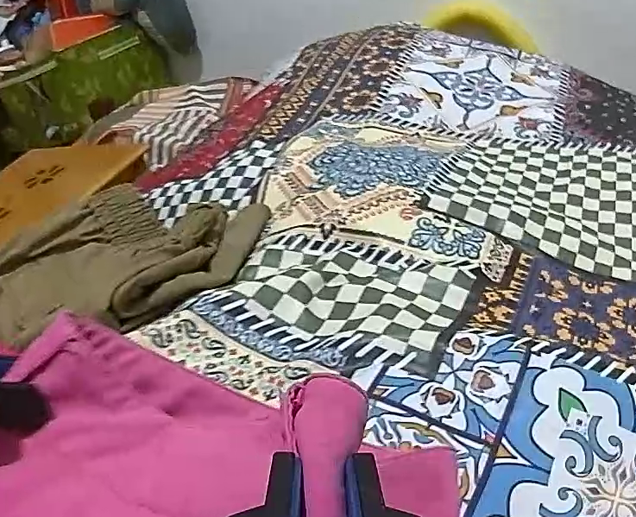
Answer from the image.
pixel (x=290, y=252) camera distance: 0.395 m
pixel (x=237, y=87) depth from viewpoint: 1.044 m
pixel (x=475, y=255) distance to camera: 0.353 m
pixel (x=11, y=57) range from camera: 1.466 m
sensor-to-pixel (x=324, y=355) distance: 0.281 m
